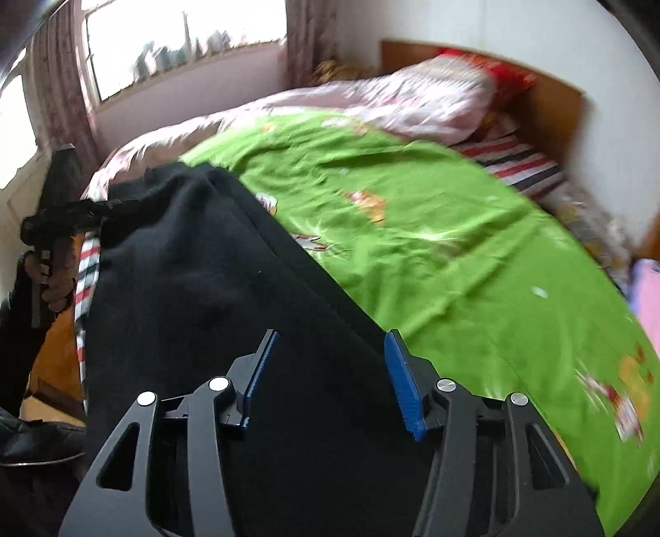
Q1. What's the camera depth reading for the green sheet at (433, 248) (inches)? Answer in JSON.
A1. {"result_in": 8.6}

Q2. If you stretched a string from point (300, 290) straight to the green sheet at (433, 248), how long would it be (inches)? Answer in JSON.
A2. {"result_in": 5.1}

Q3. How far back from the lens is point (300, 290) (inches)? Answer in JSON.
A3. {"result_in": 6.8}

